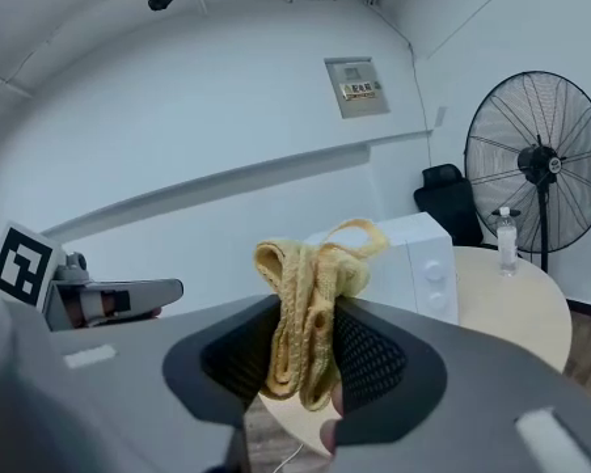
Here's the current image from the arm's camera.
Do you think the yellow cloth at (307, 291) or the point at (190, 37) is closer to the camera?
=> The yellow cloth at (307, 291) sits closer.
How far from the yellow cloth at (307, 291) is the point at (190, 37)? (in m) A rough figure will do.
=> Close to 2.12m.
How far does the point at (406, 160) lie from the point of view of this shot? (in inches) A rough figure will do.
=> About 55in from the camera.
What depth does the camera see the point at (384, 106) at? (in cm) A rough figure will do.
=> It's 131cm away.
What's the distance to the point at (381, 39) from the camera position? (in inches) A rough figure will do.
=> The camera is 46in from the point at (381, 39).
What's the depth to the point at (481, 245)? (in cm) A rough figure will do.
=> 123cm or so.
